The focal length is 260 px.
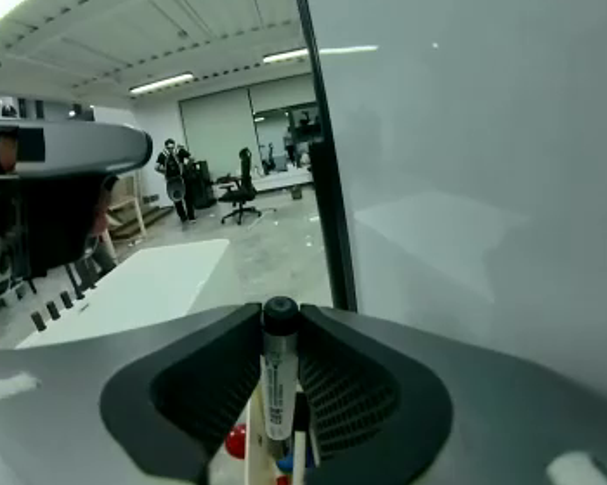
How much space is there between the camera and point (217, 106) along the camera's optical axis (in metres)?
3.81

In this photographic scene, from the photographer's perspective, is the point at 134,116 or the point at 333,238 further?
the point at 134,116

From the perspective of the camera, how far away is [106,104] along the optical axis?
3432 mm

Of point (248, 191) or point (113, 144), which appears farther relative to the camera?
point (248, 191)

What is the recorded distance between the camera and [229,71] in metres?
3.55

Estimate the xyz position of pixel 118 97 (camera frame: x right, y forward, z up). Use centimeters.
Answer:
(-322.8, 342.8, 234.8)

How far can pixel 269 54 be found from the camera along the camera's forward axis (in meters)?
3.41

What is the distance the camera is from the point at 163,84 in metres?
3.36

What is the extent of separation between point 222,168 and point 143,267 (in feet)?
10.56

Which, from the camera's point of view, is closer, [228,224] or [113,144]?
[113,144]

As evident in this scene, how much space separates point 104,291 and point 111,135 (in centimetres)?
156.7

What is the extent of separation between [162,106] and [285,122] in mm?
2172

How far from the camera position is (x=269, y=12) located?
8.355 ft

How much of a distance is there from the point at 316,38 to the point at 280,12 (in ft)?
12.41

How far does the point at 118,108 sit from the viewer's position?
3.52 meters

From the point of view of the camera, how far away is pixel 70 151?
107 millimetres

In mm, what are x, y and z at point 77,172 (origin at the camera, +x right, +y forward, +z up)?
(-127, 114, 33)
